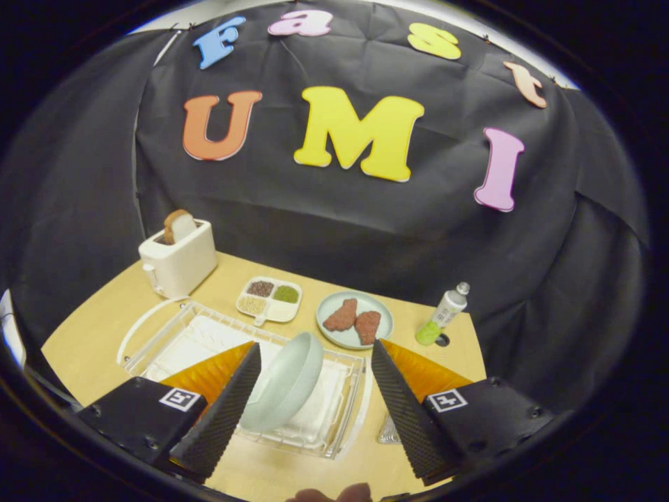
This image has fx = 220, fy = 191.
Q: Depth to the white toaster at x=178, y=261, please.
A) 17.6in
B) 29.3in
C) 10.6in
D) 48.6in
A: A
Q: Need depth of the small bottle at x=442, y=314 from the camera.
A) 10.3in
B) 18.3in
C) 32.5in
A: B
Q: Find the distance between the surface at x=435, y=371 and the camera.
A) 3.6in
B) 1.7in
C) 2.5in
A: A
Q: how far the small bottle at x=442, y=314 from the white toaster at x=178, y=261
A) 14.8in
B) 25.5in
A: B
